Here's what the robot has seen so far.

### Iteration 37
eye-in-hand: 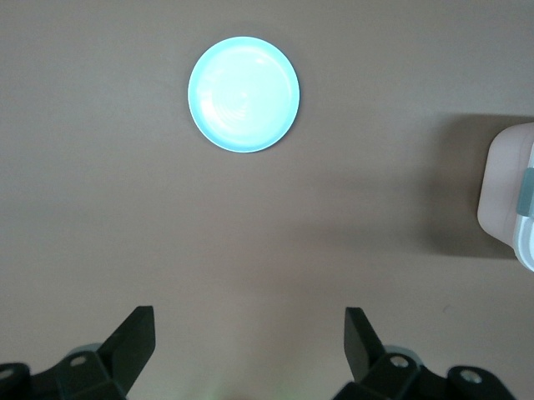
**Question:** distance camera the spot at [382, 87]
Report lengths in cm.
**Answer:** ~54.7 centimeters


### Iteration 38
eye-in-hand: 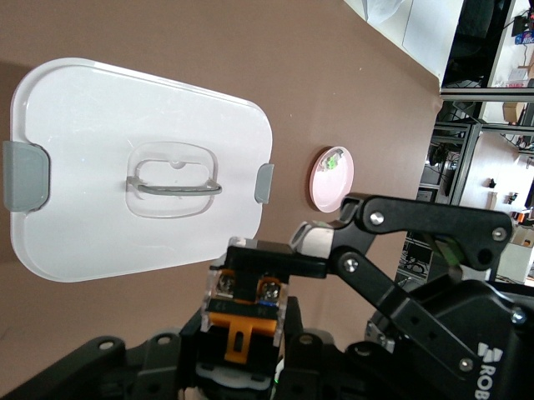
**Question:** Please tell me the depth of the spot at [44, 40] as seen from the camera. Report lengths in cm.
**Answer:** ~40.8 centimeters

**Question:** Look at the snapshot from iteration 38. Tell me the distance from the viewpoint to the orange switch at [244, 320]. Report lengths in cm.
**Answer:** ~11.2 centimeters


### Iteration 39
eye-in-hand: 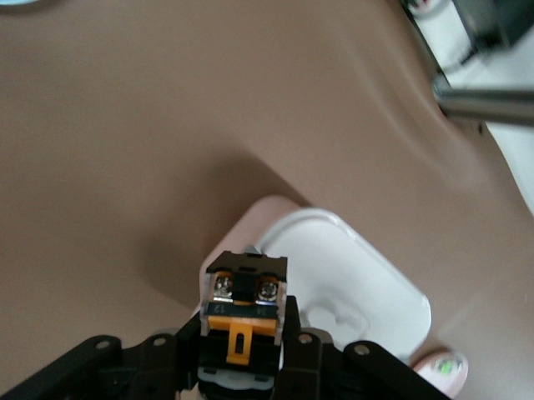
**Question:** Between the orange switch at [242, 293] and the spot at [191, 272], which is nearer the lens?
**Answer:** The orange switch at [242, 293]


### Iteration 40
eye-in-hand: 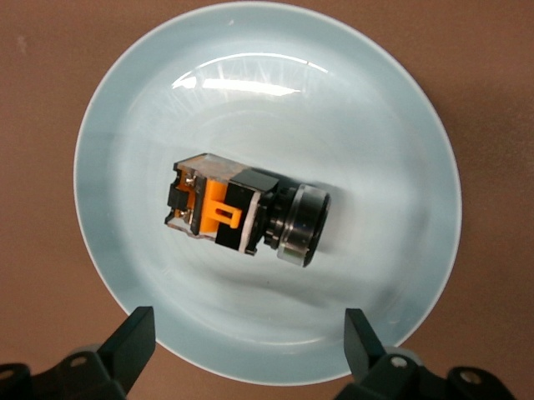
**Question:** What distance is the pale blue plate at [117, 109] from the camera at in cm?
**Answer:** ~15.8 centimeters

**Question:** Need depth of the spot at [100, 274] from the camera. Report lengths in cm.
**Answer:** ~17.8 centimeters

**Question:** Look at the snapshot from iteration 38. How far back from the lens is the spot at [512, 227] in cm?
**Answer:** ~13.0 centimeters


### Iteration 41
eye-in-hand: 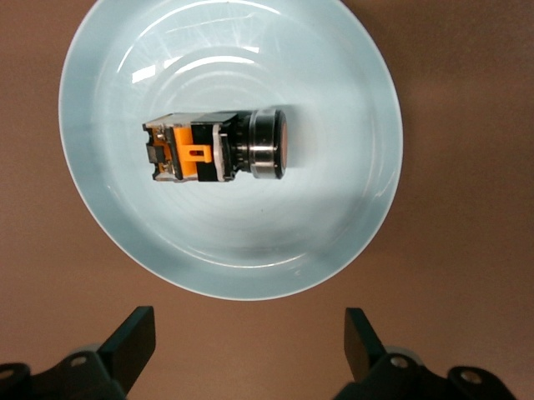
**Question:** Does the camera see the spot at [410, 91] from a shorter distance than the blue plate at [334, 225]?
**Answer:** Yes

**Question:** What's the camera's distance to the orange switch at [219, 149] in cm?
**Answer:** ~14.9 centimeters

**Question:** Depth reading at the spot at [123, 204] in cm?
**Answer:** ~20.7 centimeters


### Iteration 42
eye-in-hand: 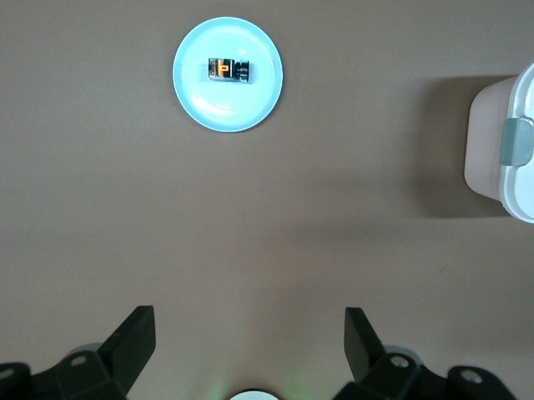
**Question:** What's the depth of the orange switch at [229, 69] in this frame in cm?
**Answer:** ~52.3 centimeters

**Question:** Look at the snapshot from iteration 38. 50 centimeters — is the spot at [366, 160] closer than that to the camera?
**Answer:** No

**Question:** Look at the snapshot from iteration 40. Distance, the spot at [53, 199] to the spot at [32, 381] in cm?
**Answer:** ~12.8 centimeters

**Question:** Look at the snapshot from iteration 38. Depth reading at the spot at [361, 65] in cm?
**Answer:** ~88.6 centimeters

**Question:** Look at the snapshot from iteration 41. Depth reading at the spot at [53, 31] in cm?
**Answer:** ~17.7 centimeters

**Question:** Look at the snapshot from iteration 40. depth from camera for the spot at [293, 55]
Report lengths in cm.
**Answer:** ~14.0 centimeters

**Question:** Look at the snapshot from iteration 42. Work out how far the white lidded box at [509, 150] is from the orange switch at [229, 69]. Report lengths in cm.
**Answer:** ~43.2 centimeters

